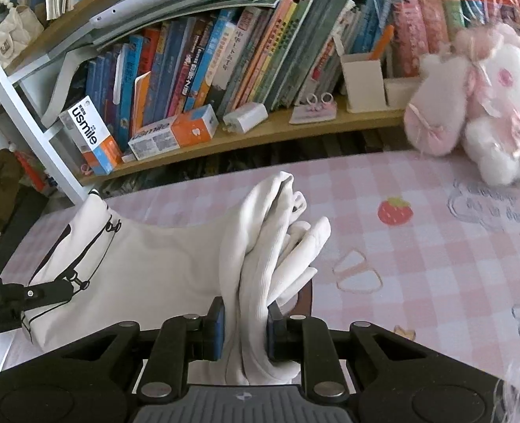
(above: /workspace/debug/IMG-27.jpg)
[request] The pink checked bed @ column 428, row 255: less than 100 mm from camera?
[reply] nope
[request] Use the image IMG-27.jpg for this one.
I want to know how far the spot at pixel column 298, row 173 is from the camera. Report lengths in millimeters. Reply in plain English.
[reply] The spot at pixel column 298, row 173 has a depth from the camera of 375 mm.
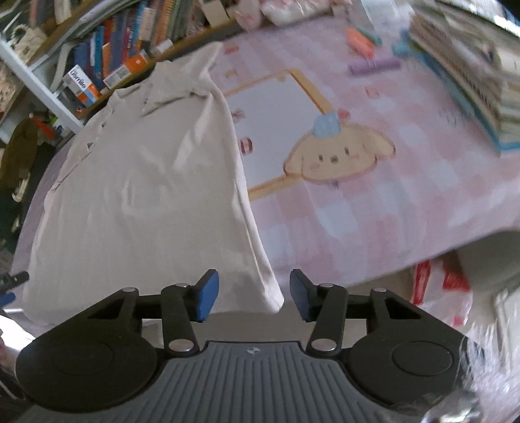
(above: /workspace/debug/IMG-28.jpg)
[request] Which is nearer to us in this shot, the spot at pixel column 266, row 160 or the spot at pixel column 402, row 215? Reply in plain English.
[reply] In this photo, of the spot at pixel column 266, row 160 and the spot at pixel column 402, row 215, the one closer to the camera is the spot at pixel column 402, row 215.
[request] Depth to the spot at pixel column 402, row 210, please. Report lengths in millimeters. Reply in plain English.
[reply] In camera coordinates, the spot at pixel column 402, row 210 has a depth of 158 mm.
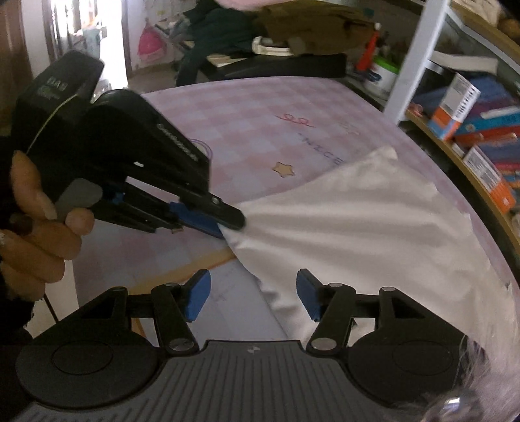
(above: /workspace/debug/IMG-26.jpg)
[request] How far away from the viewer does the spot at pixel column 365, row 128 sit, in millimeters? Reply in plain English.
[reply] Along the camera's viewing axis, the spot at pixel column 365, row 128 is 385 mm out.
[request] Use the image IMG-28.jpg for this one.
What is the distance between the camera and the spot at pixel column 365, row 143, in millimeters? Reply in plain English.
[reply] From where the picture was taken, the spot at pixel column 365, row 143 is about 198 mm away.
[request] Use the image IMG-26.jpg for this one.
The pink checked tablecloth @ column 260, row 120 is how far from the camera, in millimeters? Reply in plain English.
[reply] The depth of the pink checked tablecloth @ column 260, row 120 is 343 mm.
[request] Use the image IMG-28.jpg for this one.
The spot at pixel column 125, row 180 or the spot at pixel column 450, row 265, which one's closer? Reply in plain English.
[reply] Between the spot at pixel column 125, row 180 and the spot at pixel column 450, row 265, the nearer to the camera turns out to be the spot at pixel column 125, row 180.
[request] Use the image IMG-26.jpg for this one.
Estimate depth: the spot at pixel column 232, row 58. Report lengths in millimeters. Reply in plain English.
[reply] The estimated depth of the spot at pixel column 232, row 58 from the camera is 465 mm.
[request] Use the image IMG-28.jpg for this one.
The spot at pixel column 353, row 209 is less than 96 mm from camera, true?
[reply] nope
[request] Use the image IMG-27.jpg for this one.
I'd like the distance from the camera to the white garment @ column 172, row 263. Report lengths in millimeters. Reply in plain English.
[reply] The distance from the camera to the white garment @ column 172, row 263 is 175 mm.
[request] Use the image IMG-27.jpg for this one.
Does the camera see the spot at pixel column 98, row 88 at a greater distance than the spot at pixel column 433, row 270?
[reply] yep
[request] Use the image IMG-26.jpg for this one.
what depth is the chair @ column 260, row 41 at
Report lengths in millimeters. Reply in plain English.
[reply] The camera sees the chair @ column 260, row 41 at a depth of 453 mm.
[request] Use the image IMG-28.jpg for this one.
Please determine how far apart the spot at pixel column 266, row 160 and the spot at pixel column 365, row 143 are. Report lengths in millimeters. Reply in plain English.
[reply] The straight-line distance between the spot at pixel column 266, row 160 and the spot at pixel column 365, row 143 is 96 mm.
